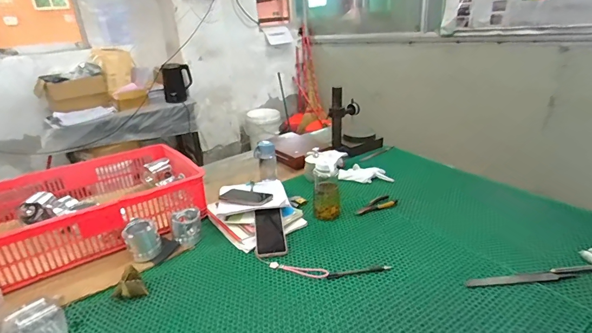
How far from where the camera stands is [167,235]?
0.950 metres

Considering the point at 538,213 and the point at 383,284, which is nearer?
the point at 383,284

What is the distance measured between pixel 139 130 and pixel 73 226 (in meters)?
1.631

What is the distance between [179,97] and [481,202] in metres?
2.017

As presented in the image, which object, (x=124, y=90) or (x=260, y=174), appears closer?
(x=260, y=174)

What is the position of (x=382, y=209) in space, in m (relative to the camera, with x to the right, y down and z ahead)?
(0.260, 0.129, 1.039)

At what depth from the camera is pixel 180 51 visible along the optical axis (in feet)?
8.087

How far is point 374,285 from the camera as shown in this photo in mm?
756

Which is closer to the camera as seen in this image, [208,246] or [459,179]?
[208,246]

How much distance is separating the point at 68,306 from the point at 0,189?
1.854ft

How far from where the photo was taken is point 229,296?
747mm

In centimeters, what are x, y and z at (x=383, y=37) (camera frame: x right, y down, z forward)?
(66.1, -97.8, 265.3)

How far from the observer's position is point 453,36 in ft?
7.488

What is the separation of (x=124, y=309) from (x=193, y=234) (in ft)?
0.839

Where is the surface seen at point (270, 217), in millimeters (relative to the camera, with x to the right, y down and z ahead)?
(-73, 142, 948)

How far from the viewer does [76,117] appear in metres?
2.154

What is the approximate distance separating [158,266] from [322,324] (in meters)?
0.441

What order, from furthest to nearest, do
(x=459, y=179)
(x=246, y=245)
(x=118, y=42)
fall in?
(x=118, y=42) > (x=459, y=179) > (x=246, y=245)

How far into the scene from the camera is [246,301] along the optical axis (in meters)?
0.731

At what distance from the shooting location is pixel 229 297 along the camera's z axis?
0.744 m

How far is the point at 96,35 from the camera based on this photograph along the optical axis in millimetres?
2389

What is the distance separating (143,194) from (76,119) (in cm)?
164.7

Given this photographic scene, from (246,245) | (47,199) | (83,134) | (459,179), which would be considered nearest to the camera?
(246,245)
